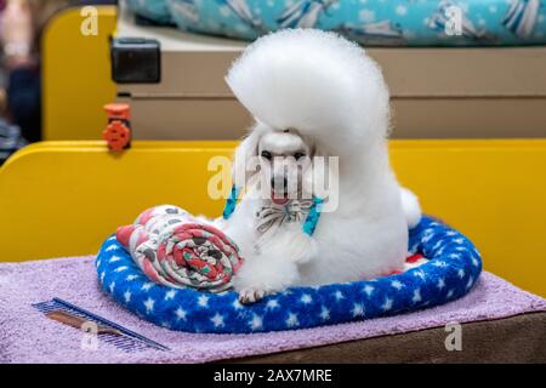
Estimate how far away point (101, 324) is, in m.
2.022
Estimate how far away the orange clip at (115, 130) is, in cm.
235.5
